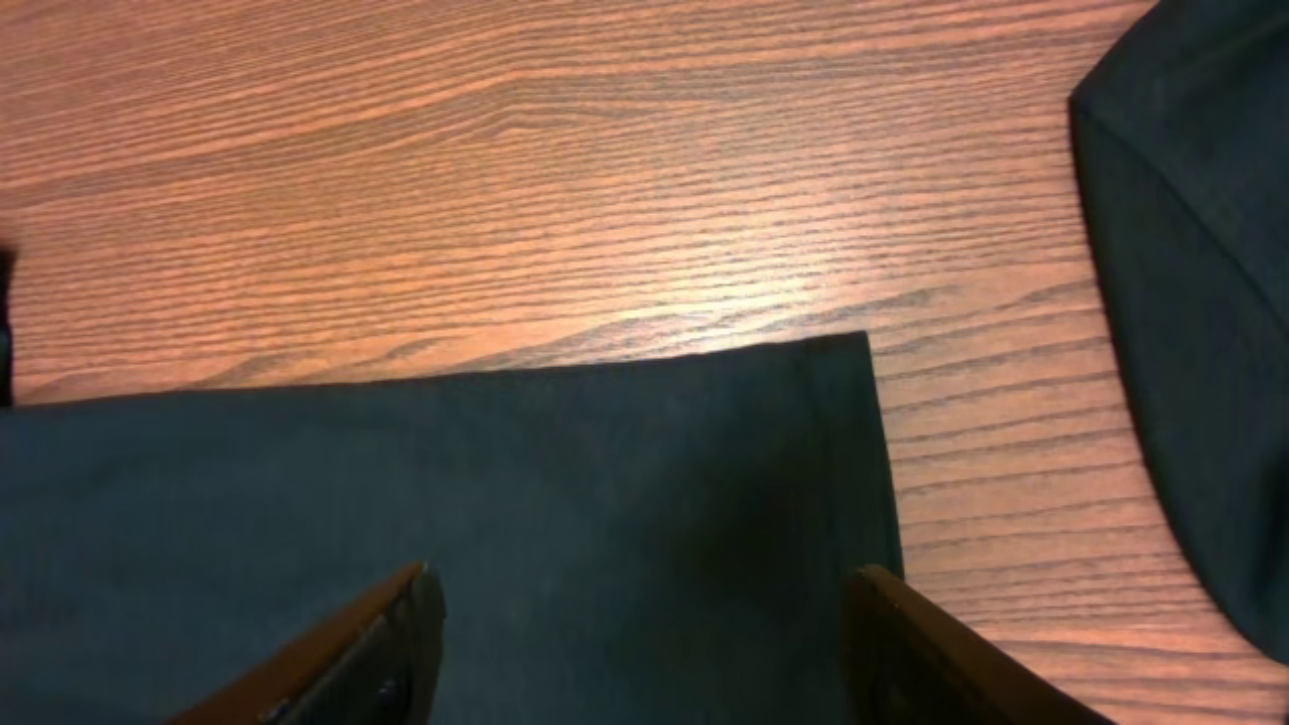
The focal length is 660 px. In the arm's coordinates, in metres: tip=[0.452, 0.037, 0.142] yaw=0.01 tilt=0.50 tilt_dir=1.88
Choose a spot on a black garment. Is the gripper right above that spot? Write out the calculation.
Black garment: pixel (1179, 107)
Where the gripper would land: (703, 474)
Error right in the picture ≈ 0.153 m
Error up in the picture ≈ 0.123 m
Picture right, in the arm's axes = (cos(yaw), sin(yaw)) = (cos(0.01), sin(0.01)) = (1.000, 0.010)
Picture up, in the arm's axes = (-sin(yaw), cos(yaw)) = (-0.010, 1.000)
Move = error right · picture right + error up · picture up = 0.153 · (1.000, 0.010) + 0.123 · (-0.010, 1.000) = (0.152, 0.125) m
Target = tip + move = (0.452, 0.037) + (0.152, 0.125) = (0.604, 0.162) m
Distance to move = √(0.152² + 0.125²) = 0.197 m
Lined up (within 0.02 m)? 0.197 ≥ 0.02, so no
